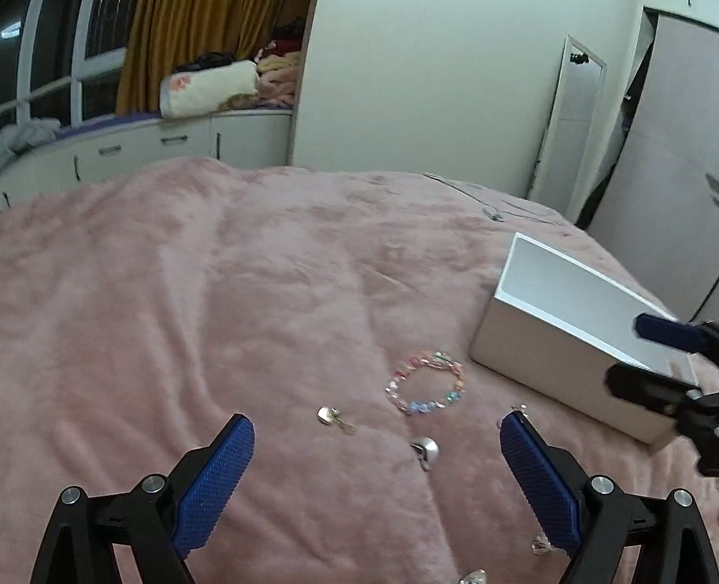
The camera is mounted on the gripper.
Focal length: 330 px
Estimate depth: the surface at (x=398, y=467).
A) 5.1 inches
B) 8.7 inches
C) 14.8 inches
B
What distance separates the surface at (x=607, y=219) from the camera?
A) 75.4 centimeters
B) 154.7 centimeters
B
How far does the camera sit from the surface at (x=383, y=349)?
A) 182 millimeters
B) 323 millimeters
B
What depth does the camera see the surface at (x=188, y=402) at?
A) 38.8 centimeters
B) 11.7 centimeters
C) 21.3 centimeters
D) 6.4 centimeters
C
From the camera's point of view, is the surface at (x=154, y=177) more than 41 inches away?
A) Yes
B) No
B
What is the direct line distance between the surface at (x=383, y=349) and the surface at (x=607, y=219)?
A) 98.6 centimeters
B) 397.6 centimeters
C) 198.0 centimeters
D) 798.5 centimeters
C
